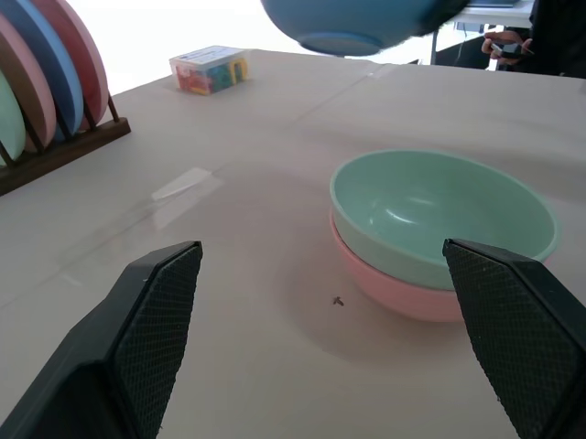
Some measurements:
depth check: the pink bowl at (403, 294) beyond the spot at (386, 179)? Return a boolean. False
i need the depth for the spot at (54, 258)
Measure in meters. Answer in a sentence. The camera sees the spot at (54, 258) at a depth of 0.323 meters.
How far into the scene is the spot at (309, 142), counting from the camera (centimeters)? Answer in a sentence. The spot at (309, 142) lies at roughly 46.0 centimeters from the camera.
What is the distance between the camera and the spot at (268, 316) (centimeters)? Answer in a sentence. Looking through the camera, the spot at (268, 316) is about 24.9 centimeters away.
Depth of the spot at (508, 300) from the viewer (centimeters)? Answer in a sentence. The camera is separated from the spot at (508, 300) by 7.4 centimeters.
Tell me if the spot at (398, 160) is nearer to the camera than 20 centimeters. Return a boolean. False
